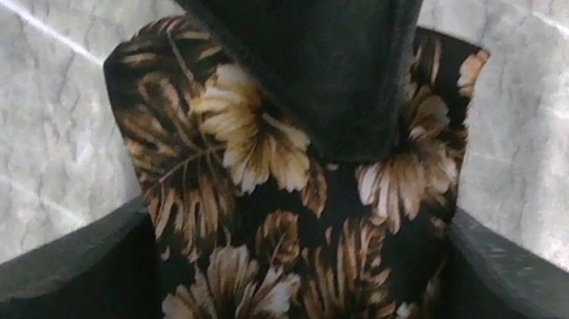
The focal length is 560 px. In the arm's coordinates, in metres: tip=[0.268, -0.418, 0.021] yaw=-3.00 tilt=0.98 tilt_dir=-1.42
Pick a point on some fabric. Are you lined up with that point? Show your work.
Fabric: pixel (302, 239)
Going straight down, the gripper lands at: (299, 192)
Gap right in the picture ~ 0.003 m
Gap up in the picture ~ -0.007 m
Picture right, in the arm's axes = (cos(yaw), sin(yaw)) = (cos(-3.00), sin(-3.00)) = (-0.990, -0.141)
Picture up, in the arm's axes = (-sin(yaw), cos(yaw)) = (0.141, -0.990)
Move = gap right * picture right + gap up * picture up = 0.003 * (-0.990, -0.141) + (-0.007) * (0.141, -0.990) = (-0.004, 0.007) m
New position = tip + move = (0.268, -0.418) + (-0.004, 0.007) = (0.264, -0.411) m
Length of the move = sqrt((-0.004)**2 + 0.007**2) = 0.008 m
Lined up (within 0.02 m)? 0.008 < 0.02, so yes
